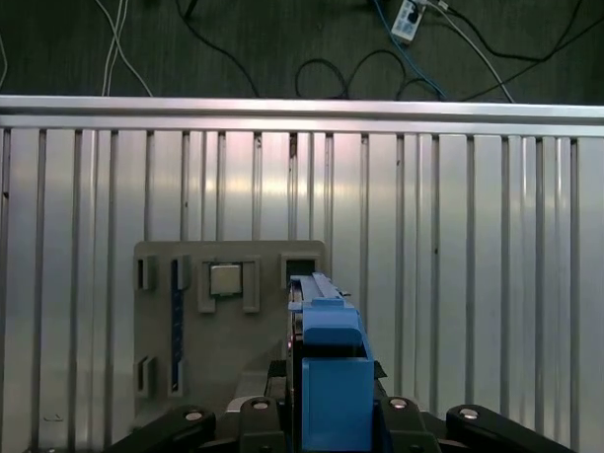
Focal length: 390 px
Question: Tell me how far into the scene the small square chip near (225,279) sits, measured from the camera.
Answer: around 415 mm

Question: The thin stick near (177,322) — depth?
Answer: around 413 mm

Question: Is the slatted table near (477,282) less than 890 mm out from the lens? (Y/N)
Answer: Y

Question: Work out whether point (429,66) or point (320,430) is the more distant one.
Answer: point (429,66)

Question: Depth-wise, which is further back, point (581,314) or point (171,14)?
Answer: point (171,14)

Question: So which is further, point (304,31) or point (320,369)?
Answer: point (304,31)

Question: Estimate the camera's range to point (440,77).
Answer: around 1303 mm

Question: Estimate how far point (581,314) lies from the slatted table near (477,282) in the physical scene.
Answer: around 126 mm

